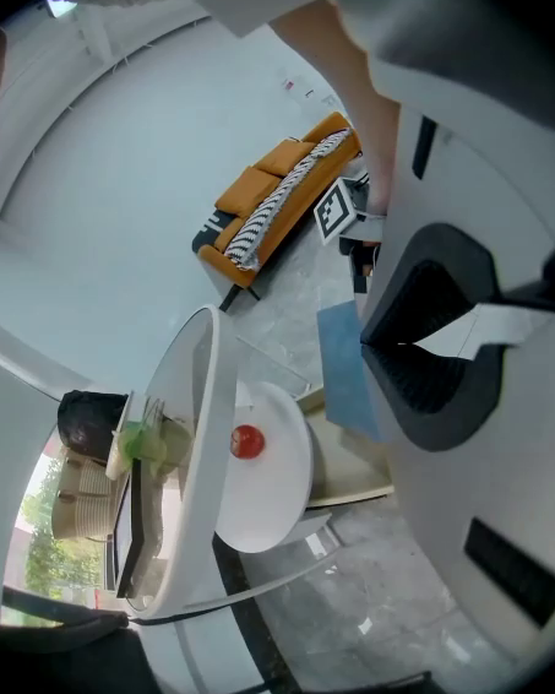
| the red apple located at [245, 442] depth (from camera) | 38.7 cm |
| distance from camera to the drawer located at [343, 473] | 35.7 cm |
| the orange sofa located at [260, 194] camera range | 132.2 cm |
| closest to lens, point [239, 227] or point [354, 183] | Point [354, 183] |
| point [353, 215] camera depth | 16.5 cm |
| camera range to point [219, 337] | 19.3 cm |
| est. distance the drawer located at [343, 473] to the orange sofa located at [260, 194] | 187.9 cm |
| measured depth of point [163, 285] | 155.6 cm |
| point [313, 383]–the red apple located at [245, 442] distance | 35.3 cm |
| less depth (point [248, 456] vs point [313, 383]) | Point [248, 456] |
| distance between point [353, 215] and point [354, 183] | 8.0 cm |
